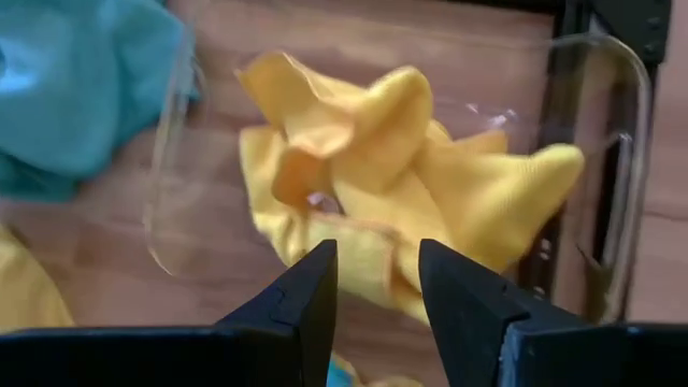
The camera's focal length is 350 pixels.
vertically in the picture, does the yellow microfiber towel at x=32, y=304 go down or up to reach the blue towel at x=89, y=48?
Up.

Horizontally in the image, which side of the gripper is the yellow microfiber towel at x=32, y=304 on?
Left.

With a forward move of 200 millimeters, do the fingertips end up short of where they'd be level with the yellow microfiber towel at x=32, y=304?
No.

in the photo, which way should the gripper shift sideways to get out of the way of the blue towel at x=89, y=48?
Right.

